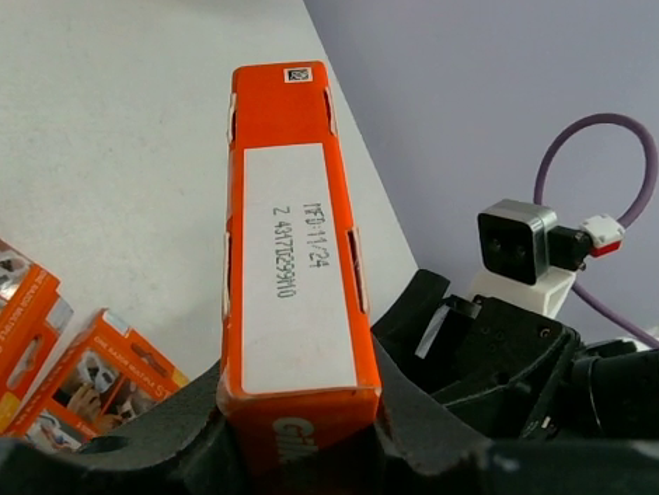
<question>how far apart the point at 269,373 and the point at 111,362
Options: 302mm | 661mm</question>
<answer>302mm</answer>
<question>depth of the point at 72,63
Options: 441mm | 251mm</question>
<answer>441mm</answer>
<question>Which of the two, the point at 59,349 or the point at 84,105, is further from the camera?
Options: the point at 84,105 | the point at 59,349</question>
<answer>the point at 84,105</answer>
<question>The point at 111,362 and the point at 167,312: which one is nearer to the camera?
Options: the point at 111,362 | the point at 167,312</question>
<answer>the point at 111,362</answer>
